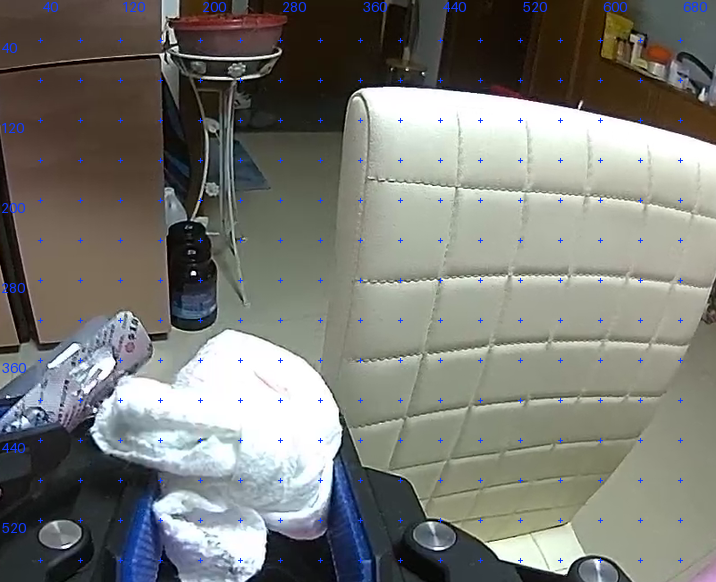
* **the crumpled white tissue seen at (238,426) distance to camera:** 88 millimetres
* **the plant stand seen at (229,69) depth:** 1374 millimetres
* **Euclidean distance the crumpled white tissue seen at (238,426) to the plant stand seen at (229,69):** 1461 millimetres
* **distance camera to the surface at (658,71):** 1992 millimetres
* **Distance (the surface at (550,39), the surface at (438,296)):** 2467 millimetres
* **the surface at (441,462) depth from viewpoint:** 496 millimetres
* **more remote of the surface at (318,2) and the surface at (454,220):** The surface at (318,2)
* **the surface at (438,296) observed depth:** 390 millimetres
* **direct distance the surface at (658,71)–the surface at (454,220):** 2238 millimetres
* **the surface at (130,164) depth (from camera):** 1174 millimetres
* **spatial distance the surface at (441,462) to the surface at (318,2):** 3874 millimetres
